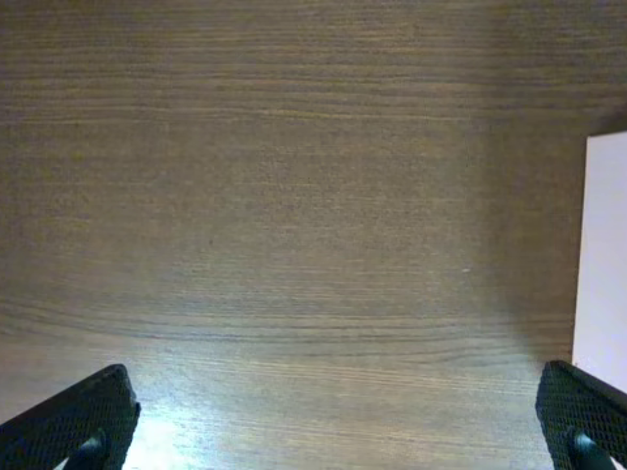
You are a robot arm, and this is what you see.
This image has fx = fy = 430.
1. Does the spot at pixel column 190, row 300 sit beyond the 60 cm mark from the camera?
(a) Yes
(b) No
b
2. is the spot at pixel column 200, row 77 further away than 71 cm from cam
(a) Yes
(b) No
b
3. Is the spot at pixel column 575, row 46 farther from the camera than the spot at pixel column 136, row 297, or is it the other way around?
(a) the spot at pixel column 136, row 297
(b) the spot at pixel column 575, row 46
a
4. For this image, is the camera closer to the spot at pixel column 418, row 217 or not, when compared with the spot at pixel column 166, row 424?
(a) No
(b) Yes
b
5. Estimate how far from the lens the spot at pixel column 372, row 214 is.
(a) 46 cm
(b) 29 cm
b
6. how far is the spot at pixel column 372, row 214 from the spot at pixel column 418, row 217 in real life
(a) 3 cm
(b) 1 cm
(c) 2 cm
(d) 5 cm
a
